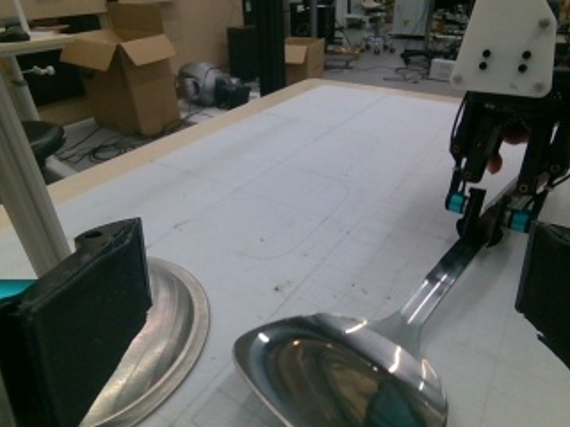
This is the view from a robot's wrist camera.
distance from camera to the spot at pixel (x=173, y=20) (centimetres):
273.0
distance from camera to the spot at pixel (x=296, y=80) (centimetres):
262.8
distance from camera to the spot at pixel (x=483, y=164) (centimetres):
28.1
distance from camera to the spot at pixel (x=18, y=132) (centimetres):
17.0
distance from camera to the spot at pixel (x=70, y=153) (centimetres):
204.8
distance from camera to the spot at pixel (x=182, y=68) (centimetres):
249.8
